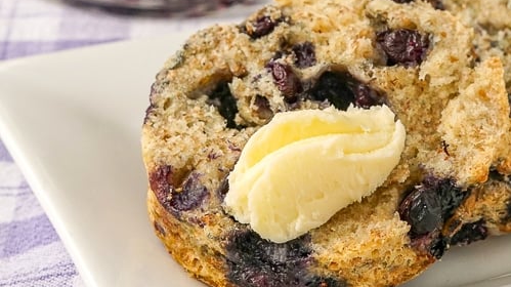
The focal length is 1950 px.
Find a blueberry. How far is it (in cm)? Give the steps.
Pixel: (343, 90)
Opposite edges: (310, 84), (385, 97)
Span in the image = sqrt((385 - 310)^2 + (97 - 84)^2) = 76 px
Actual span: about 1.6 cm
Depth = focal length * actual span / span in the image = 1950 * 1.6 / 76 = 41.1 cm
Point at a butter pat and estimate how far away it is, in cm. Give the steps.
Pixel: (312, 167)
Opposite edges: (226, 210), (400, 122)
Span in the image = sqrt((400 - 226)^2 + (210 - 122)^2) = 195 px
Actual span: about 3.8 cm
Depth = focal length * actual span / span in the image = 1950 * 3.8 / 195 = 38.0 cm
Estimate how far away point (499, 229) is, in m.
0.406
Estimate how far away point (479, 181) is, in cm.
39.2
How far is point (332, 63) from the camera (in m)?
0.419
